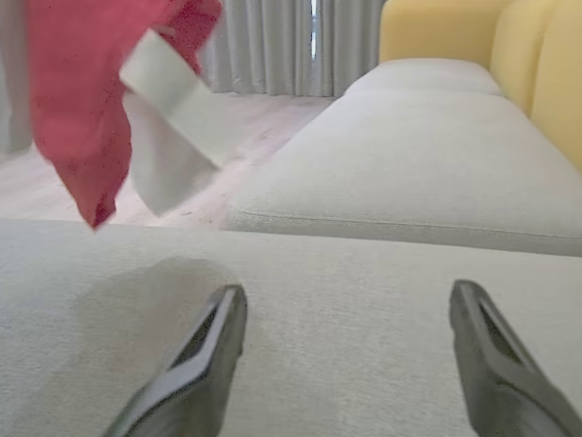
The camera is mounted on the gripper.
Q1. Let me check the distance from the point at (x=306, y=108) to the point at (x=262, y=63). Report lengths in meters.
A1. About 0.78 metres.

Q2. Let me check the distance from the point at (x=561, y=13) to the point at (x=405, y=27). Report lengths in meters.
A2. About 1.48 metres.

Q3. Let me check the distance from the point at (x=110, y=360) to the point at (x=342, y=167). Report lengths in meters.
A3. About 0.51 metres.

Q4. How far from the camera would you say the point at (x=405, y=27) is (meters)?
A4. About 2.70 metres.

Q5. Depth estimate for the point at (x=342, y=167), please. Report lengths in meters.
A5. About 0.76 metres.

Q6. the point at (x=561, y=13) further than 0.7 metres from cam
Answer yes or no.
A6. Yes.

